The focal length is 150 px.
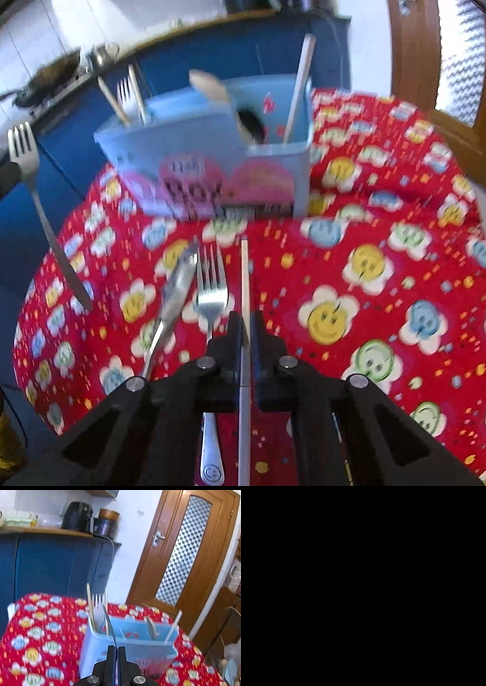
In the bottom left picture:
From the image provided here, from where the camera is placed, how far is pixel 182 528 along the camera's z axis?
140.3 cm

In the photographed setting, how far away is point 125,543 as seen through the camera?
5.387 ft

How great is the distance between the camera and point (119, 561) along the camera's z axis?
1.707 meters

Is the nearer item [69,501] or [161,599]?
[69,501]

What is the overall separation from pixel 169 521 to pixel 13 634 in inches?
63.70

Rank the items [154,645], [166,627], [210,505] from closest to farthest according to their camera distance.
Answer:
[154,645] < [166,627] < [210,505]

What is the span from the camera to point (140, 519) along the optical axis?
1.529 meters

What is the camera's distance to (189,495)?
1276 millimetres

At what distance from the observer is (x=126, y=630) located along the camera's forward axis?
0.276 meters

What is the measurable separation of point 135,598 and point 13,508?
1531 mm

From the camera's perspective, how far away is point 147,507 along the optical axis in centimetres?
147.5

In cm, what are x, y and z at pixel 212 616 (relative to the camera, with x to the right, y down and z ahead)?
(93.5, 25.5, 128.3)

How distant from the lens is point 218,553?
1319 mm

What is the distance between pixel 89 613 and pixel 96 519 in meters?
1.432

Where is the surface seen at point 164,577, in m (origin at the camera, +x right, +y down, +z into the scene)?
(0.476, -0.124, 1.581)

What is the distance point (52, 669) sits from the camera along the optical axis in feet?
0.760

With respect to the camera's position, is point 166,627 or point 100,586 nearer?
point 166,627

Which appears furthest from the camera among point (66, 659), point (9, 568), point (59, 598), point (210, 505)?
point (210, 505)

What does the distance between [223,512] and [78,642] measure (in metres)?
1.817

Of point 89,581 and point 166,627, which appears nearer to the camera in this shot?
point 166,627

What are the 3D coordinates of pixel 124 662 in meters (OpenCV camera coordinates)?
(0.003, 0.050, 0.091)

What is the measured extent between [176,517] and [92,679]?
1669mm
